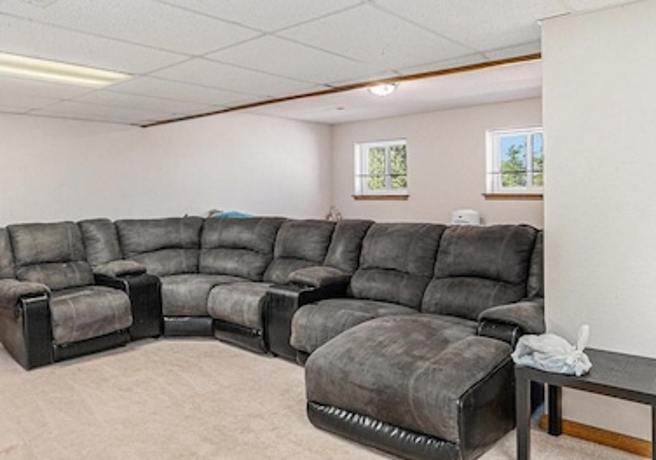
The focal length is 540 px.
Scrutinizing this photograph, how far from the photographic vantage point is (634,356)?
2.87 metres

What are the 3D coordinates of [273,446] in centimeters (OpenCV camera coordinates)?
(-29, 108, 273)

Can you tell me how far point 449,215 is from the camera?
25.2 feet

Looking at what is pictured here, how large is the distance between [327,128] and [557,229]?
19.6ft

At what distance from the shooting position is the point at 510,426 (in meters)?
2.96

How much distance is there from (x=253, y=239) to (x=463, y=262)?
2085 mm

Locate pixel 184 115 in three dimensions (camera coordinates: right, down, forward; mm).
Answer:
(-1552, -1229, 5563)

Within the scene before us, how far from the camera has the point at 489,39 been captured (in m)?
3.31

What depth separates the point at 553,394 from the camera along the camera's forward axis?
309 centimetres

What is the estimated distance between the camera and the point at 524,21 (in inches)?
118

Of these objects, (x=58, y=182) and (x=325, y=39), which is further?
(x=58, y=182)

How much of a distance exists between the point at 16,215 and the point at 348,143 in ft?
16.6

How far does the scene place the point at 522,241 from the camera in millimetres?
3847

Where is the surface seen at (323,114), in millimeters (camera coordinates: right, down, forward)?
(-93, -1621, 7524)

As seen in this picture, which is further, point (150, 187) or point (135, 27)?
point (150, 187)

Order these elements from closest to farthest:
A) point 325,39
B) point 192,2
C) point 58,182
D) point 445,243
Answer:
point 192,2, point 325,39, point 445,243, point 58,182

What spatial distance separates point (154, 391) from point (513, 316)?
7.15 feet

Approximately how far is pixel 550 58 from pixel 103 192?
467 cm

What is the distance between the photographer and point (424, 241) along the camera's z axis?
4.25m

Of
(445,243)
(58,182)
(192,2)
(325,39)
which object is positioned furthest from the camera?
(58,182)

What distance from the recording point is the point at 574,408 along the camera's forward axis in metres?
3.10

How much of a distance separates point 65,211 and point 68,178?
0.37 metres

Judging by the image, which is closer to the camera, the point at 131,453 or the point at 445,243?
the point at 131,453
